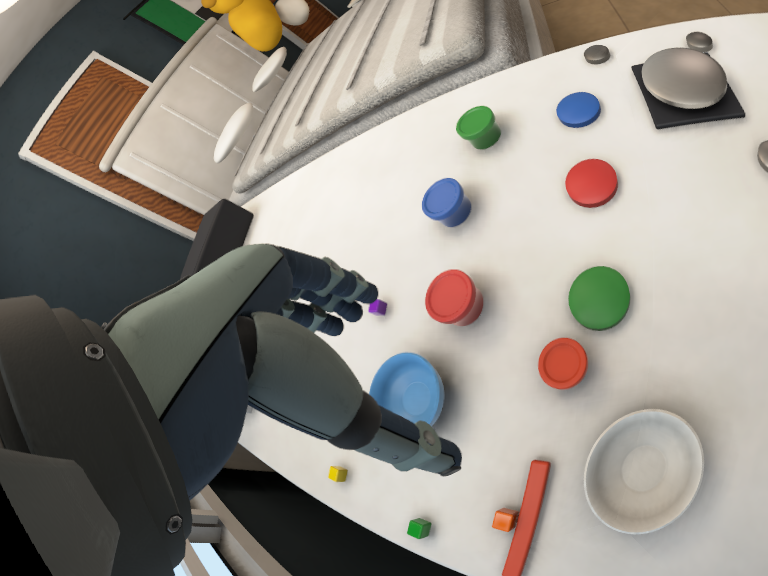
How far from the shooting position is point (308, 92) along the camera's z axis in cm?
150.0

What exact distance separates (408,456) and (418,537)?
27.4cm

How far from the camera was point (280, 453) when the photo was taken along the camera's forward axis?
0.509m

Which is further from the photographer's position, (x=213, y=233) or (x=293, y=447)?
(x=213, y=233)

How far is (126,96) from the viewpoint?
66.95 inches

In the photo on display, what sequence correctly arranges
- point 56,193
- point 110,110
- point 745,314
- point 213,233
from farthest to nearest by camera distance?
1. point 110,110
2. point 56,193
3. point 213,233
4. point 745,314

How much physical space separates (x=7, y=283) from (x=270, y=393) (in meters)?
2.597

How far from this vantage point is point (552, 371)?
26.2cm

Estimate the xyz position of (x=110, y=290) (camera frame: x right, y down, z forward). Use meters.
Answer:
(-1.817, 0.017, 1.775)

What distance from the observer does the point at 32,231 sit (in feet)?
4.427

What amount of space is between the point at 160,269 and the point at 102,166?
2.742 ft

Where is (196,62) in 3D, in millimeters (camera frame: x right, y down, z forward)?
(-1470, -1768, 2000)

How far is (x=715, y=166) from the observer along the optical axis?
211 mm

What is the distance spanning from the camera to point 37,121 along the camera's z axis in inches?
50.50

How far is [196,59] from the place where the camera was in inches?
78.60

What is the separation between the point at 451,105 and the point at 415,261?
29.6 cm

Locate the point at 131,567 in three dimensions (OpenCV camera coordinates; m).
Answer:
(-0.034, 0.038, 0.026)

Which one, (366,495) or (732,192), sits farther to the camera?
(366,495)

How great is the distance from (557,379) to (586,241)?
0.142 meters

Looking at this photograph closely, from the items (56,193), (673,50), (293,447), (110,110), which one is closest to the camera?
(673,50)

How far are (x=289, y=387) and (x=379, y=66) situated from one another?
124.7 centimetres

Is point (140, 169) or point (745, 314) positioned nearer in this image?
point (745, 314)

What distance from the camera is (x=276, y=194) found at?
0.926 metres
